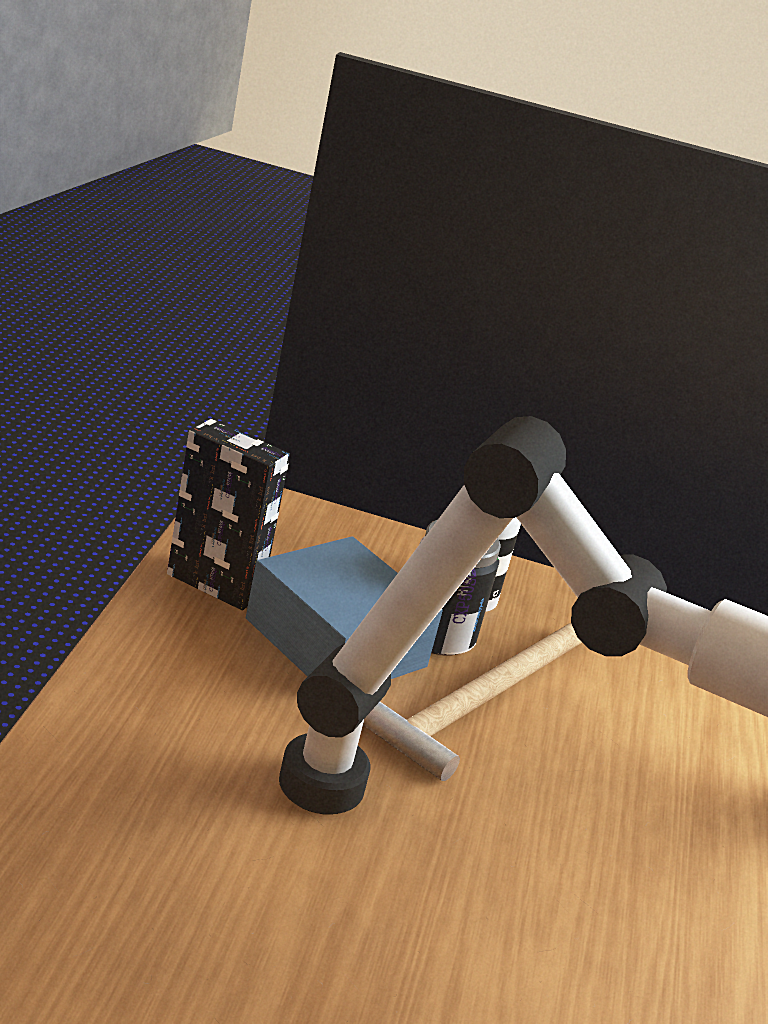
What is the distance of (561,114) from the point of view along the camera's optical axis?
1.741m

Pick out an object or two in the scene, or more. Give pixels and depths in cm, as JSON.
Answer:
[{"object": "hammer", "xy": [461, 704], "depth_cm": 136.5}]

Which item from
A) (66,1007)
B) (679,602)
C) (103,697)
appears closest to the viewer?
(66,1007)

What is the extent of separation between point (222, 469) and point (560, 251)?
0.629 meters

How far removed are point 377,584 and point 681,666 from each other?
36.1 centimetres

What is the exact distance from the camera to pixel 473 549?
1.077 metres

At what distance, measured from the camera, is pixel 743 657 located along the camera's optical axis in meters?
1.025

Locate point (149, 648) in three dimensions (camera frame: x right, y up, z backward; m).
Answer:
(-0.226, -0.131, -1.377)

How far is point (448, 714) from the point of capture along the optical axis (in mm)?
1349

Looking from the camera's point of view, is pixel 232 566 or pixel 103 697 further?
pixel 232 566

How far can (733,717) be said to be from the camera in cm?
148.0

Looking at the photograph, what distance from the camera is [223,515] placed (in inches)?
56.31

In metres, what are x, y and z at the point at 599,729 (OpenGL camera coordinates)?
(0.213, -0.215, -1.414)

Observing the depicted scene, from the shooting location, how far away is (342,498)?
2044 mm

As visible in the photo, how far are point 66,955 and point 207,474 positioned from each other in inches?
20.77

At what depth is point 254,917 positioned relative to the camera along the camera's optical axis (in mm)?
1107

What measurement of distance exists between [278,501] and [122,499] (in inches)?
80.37

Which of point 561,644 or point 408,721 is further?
point 561,644
